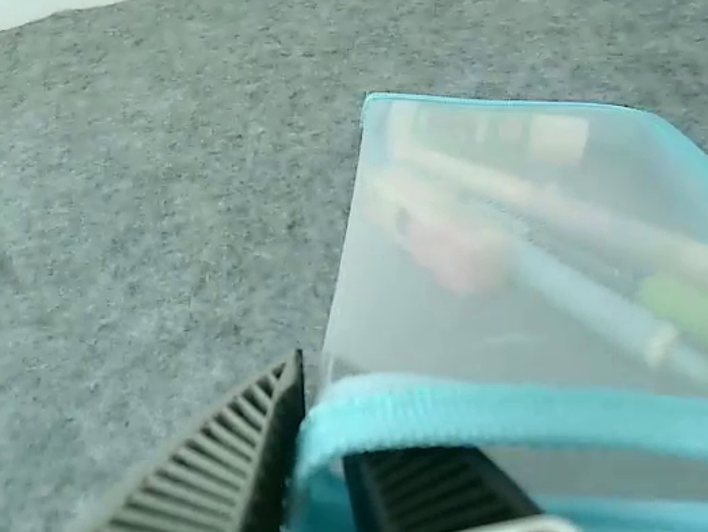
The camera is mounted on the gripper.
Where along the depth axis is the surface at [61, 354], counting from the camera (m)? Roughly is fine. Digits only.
0.24

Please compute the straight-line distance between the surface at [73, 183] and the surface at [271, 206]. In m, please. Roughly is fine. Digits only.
0.10

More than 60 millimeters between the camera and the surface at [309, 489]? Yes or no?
Yes.

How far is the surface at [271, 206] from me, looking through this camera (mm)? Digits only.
262

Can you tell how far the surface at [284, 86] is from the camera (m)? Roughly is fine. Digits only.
0.31

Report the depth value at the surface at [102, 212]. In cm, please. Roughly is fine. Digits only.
28

